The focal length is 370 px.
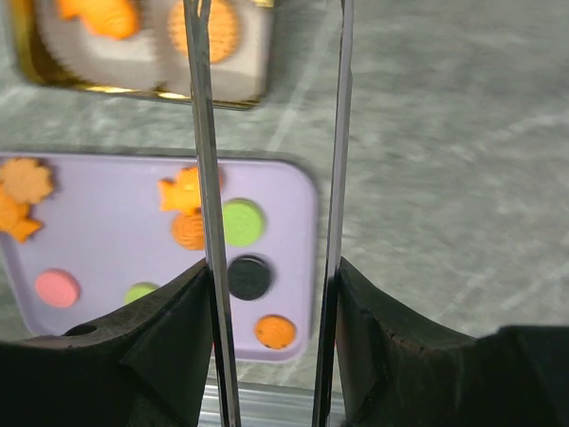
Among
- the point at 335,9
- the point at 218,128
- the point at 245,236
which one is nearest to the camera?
the point at 335,9

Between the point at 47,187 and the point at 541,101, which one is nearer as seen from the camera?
the point at 541,101

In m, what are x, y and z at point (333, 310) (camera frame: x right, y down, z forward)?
(0.017, 0.033, 0.126)

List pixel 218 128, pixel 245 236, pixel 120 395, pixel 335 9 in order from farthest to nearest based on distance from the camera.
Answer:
1. pixel 245 236
2. pixel 218 128
3. pixel 335 9
4. pixel 120 395

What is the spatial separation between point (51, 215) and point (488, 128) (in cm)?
39.7

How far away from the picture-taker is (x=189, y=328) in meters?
0.102

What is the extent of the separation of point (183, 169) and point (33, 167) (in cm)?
13.2

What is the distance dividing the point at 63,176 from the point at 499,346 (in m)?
0.379

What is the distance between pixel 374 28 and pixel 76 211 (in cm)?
30.5

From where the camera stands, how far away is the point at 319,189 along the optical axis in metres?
0.327

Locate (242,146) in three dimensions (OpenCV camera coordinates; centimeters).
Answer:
(-3.6, -5.7, 31.7)

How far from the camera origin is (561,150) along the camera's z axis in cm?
29.8

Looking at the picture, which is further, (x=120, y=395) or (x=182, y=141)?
(x=182, y=141)

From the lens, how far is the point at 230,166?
32.1 centimetres

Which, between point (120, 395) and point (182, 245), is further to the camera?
point (182, 245)

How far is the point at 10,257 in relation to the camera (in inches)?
14.84

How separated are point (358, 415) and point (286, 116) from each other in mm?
252

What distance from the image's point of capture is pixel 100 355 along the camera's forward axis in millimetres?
56

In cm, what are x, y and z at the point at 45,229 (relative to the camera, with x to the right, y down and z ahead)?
(-23.4, 1.5, 36.3)

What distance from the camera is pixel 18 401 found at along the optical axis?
44mm

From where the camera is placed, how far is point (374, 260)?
0.352 m

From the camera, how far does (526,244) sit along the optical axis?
334 millimetres

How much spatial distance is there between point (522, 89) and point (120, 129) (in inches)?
12.80
